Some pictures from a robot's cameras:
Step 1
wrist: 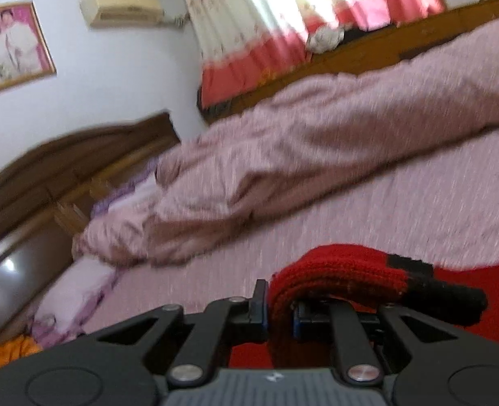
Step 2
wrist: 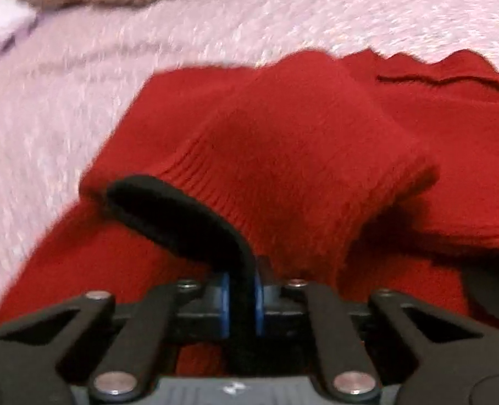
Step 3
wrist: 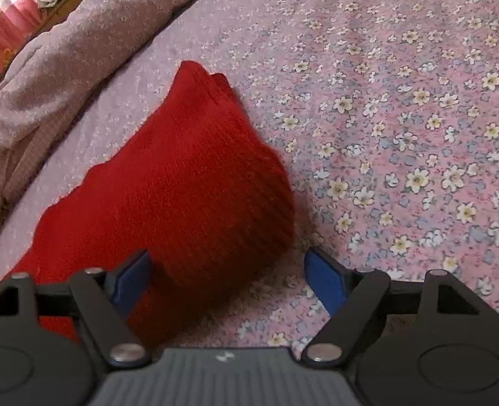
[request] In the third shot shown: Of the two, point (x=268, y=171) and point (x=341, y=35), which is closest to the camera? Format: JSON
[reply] {"value": "point (x=268, y=171)"}
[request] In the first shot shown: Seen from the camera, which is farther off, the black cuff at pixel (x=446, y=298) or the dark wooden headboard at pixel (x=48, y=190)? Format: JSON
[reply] {"value": "dark wooden headboard"}
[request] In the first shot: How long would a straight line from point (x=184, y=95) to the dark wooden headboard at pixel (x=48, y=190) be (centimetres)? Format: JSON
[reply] {"value_cm": 155.3}
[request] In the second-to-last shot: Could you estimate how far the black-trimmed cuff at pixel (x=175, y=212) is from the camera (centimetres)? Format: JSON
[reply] {"value_cm": 12.2}
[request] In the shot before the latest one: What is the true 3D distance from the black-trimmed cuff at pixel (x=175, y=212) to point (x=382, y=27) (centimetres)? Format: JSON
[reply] {"value_cm": 34.5}
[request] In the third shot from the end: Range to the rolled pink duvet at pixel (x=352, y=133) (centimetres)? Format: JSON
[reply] {"value_cm": 55.2}
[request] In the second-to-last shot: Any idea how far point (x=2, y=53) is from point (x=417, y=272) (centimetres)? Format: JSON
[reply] {"value_cm": 82.0}
